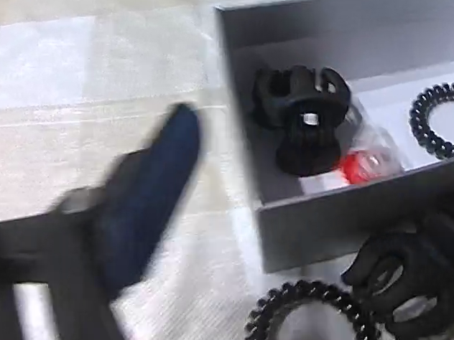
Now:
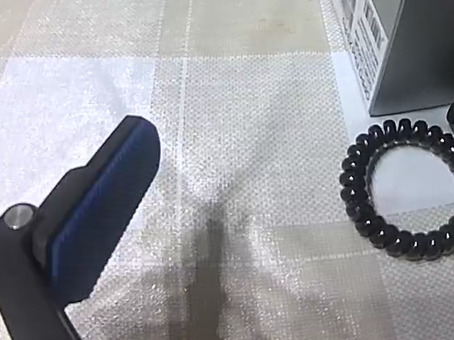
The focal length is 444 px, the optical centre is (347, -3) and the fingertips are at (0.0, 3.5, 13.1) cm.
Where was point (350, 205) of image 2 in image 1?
out of view
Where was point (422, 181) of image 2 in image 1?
[321, 335]
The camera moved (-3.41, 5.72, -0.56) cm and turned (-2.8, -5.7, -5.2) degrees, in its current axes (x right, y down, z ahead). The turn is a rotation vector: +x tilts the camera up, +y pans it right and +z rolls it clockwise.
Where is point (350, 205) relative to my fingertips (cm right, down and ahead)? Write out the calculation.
Match in image 1: out of view, so can't triangulate
Depth by eye ≈ 13.2 cm
Right of the camera ≈ 0.1 cm
Down from the camera ≈ 6.7 cm
From the fingertips = (right, down, depth) − fingertips = (0.1, 6.7, 13.2) − (0.0, 3.5, 13.1) = (0.1, 3.2, 0.1) cm
Between the fingers? no
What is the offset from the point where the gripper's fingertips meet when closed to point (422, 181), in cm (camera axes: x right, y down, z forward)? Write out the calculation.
Match in image 1: (321, 335)
Lens distortion: too large to triangulate
Depth by eye ≈ 14.7 cm
Right of the camera ≈ 2.7 cm
Down from the camera ≈ 6.6 cm
From the fingertips = (right, down, depth) − fingertips = (2.7, 6.6, 14.7) − (0.0, 3.5, 13.1) = (2.7, 3.1, 1.6) cm
Between the fingers? no
